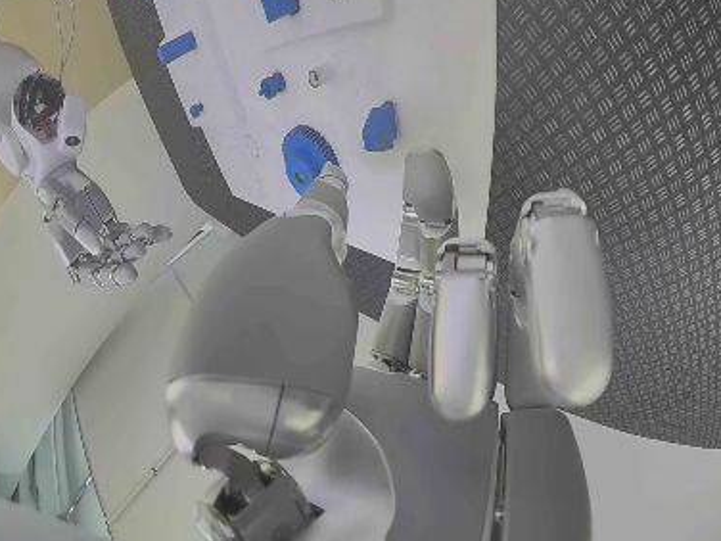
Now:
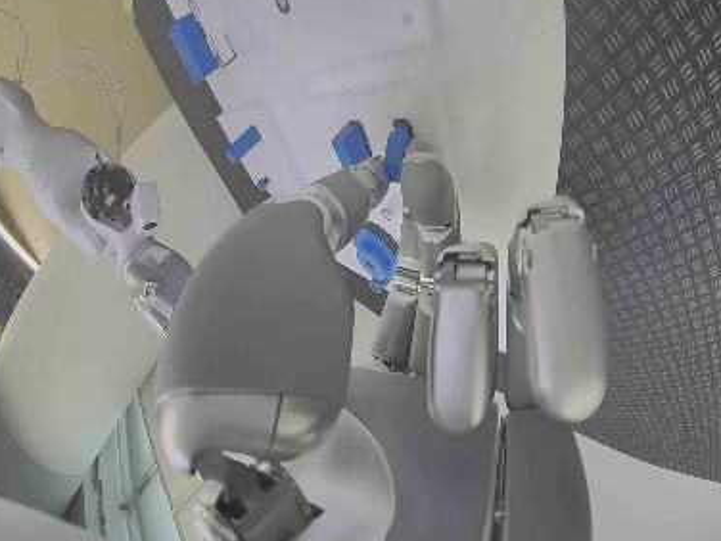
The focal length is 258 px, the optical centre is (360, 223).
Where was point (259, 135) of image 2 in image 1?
[196, 43]
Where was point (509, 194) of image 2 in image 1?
[449, 6]
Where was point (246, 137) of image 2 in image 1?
[181, 41]
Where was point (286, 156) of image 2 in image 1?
[220, 63]
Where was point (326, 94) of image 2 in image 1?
out of view
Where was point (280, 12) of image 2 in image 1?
out of view
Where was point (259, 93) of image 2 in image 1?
out of view
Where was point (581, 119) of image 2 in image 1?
out of view
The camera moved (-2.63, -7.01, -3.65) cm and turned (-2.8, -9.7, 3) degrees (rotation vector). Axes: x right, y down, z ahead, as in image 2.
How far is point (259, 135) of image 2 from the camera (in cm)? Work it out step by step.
Same point in image 1: (196, 43)
Lens distortion: too large to triangulate
Depth: about 25.2 cm
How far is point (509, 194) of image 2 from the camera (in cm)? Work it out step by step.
Same point in image 1: (449, 6)
Lens distortion: too large to triangulate
Depth: about 11.8 cm
